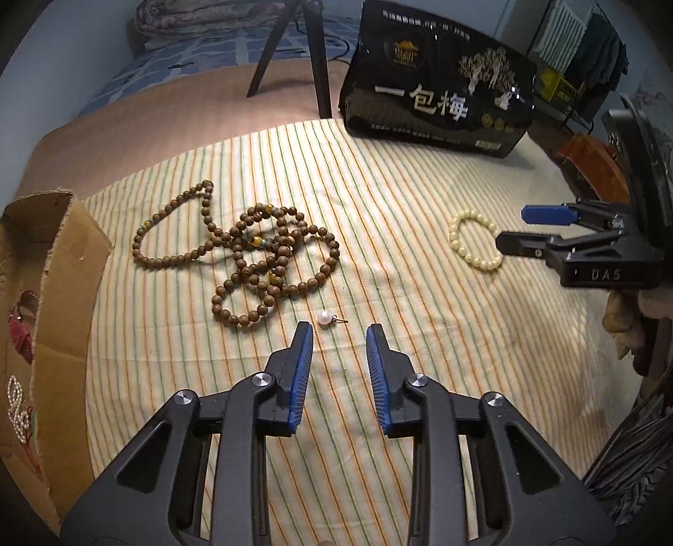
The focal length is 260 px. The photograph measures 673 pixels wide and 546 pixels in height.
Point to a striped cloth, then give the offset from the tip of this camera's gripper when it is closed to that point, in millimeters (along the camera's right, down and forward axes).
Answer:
(420, 201), offset (71, -89, 78)

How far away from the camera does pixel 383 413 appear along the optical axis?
0.068 m

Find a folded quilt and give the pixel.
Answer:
[210, 13]

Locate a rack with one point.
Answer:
[597,58]

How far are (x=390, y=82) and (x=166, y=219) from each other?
230mm

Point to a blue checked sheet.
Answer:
(202, 50)

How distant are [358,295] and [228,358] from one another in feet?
0.289

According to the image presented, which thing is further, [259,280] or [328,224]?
[328,224]

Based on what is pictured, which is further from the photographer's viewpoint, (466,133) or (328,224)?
(466,133)

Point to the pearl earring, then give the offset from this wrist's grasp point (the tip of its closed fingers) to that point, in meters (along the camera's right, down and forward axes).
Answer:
(324,316), offset (-0.007, -0.005, 0.020)

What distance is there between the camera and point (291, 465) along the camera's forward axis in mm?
109

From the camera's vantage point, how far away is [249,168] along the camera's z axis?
20.3 cm

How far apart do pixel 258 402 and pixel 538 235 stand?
0.183 meters

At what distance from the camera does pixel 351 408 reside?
5.09 inches

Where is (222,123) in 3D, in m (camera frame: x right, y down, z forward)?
(-0.129, -0.159, 0.239)

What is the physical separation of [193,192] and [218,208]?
0.097ft

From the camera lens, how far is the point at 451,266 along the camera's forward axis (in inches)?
7.19

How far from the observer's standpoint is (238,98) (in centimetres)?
27.2

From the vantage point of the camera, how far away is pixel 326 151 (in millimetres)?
224

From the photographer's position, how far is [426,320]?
16.0cm

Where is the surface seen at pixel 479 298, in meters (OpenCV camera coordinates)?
(0.106, 0.025, 0.173)

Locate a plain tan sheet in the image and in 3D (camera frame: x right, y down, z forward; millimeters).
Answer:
[168,113], at (-226, -203, 246)

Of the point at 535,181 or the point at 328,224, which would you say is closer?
the point at 328,224
